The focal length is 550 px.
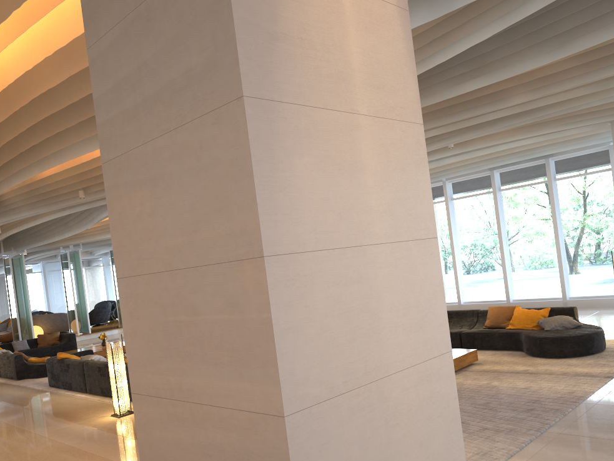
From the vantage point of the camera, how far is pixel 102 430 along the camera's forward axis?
716cm

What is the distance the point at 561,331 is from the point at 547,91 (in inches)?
139

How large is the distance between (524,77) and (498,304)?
8222mm

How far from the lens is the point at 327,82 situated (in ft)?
8.33

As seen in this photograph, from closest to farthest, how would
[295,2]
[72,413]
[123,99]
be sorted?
[295,2], [123,99], [72,413]

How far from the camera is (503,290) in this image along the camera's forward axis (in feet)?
45.6

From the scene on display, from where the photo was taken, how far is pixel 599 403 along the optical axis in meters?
5.57

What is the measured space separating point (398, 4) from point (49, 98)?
4.47m

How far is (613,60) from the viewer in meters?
6.17

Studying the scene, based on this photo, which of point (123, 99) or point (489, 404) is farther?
point (489, 404)

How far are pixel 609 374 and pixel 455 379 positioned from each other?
465 centimetres

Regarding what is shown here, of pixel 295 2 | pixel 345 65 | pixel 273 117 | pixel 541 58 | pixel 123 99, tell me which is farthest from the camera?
pixel 541 58

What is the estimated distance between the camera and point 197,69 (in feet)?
7.81

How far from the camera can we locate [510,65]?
589 cm

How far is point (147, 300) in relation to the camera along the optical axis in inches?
110

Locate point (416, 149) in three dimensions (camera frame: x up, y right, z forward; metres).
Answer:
(0.43, 0.59, 2.98)

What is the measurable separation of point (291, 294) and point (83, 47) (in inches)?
158

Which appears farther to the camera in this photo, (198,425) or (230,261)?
(198,425)

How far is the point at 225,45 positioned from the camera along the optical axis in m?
2.24

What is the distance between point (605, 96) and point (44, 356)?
1567cm

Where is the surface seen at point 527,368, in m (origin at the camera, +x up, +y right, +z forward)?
(-1.88, 3.02, 7.40)

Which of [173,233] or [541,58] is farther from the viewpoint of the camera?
[541,58]

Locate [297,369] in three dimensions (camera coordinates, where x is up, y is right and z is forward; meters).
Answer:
(-0.55, -0.04, 2.18)
